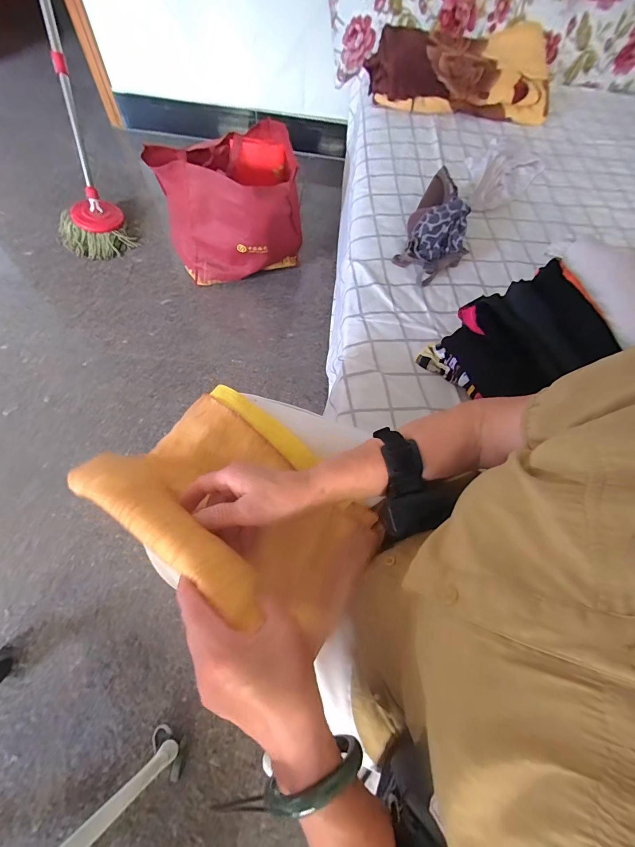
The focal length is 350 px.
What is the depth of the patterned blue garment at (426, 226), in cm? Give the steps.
Edge pixels: (448, 172), (394, 264)
True span ≈ 20.9 cm
Apparent span = √((448 − 394)² + (264 − 172)²) = 107 px
Depth = focal length × true span / apparent span = 350 × 20.9 / 107 = 68.4 cm
